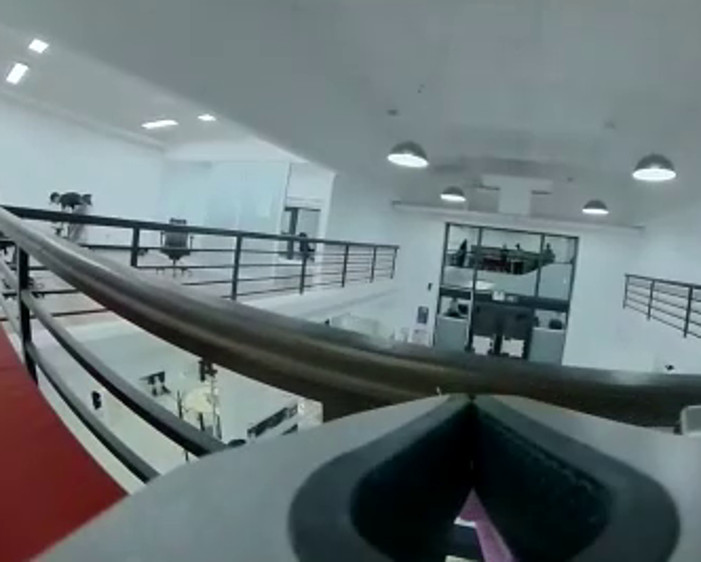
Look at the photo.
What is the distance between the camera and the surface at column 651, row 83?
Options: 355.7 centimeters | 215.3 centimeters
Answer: 215.3 centimeters
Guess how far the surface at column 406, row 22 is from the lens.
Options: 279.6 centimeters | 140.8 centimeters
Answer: 279.6 centimeters
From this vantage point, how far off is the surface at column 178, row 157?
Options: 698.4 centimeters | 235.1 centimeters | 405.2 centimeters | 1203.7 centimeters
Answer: 698.4 centimeters
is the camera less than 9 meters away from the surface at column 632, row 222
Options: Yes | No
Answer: Yes
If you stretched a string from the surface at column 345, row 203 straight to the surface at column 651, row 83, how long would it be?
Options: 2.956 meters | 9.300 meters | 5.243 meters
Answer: 5.243 meters
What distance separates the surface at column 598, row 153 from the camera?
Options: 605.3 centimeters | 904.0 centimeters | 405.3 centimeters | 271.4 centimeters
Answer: 405.3 centimeters
